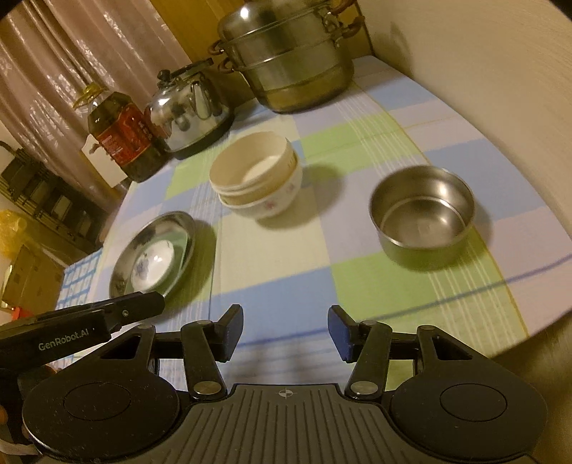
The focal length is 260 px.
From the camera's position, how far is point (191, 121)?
593mm

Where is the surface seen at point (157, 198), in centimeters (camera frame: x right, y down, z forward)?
(-31.4, -12.2, 60.8)

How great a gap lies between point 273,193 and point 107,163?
161.5 centimetres

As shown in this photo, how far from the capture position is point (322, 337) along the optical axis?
10.05 inches

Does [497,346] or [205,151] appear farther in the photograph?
[205,151]

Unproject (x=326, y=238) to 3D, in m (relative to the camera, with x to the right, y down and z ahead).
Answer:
(0.052, -0.011, 0.324)

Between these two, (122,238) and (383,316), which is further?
(122,238)

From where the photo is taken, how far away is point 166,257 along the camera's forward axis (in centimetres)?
43.3

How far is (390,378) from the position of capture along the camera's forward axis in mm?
183

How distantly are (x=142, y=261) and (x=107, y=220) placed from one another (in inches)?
82.82

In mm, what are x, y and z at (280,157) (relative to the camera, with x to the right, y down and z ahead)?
(-4, -105, 302)

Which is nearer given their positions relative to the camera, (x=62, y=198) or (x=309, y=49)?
(x=309, y=49)

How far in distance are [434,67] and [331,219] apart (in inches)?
14.88

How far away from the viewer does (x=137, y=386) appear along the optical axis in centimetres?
5.2

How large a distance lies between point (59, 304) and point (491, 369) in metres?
1.85

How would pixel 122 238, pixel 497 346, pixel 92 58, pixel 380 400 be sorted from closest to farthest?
pixel 380 400 → pixel 497 346 → pixel 122 238 → pixel 92 58

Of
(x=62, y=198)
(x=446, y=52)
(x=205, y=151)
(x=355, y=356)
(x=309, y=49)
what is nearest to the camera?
(x=355, y=356)

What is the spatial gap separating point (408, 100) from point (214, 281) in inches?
18.79

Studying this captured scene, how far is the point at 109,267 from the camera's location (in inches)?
20.83

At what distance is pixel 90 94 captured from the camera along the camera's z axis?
502mm

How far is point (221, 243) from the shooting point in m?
0.41

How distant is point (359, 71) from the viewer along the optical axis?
0.57 m

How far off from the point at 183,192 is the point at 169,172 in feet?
0.52
